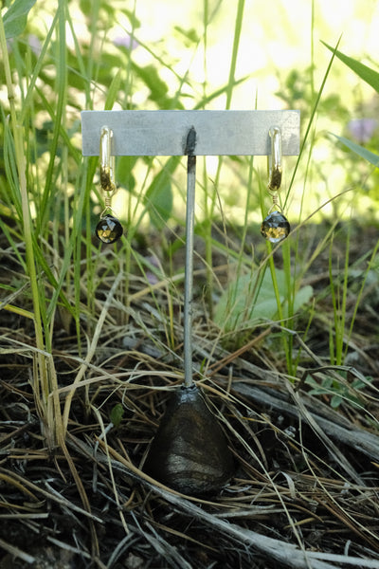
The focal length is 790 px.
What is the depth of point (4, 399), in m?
0.295
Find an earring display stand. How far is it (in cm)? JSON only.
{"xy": [189, 137], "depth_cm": 26.5}
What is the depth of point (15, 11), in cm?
25.8
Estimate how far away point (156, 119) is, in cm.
26.4
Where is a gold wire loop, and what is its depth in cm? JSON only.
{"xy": [107, 161], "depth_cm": 25.7}
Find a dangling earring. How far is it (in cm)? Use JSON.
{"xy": [109, 190], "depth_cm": 26.3}
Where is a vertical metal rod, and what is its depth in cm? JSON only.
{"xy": [189, 259], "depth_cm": 27.6}
